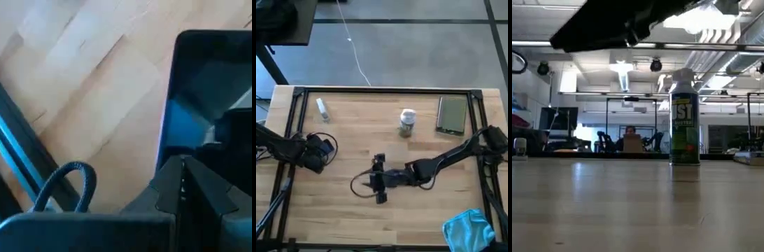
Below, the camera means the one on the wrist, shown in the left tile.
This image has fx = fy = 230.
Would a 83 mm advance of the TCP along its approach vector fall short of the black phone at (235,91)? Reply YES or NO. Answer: NO
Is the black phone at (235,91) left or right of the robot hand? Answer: right
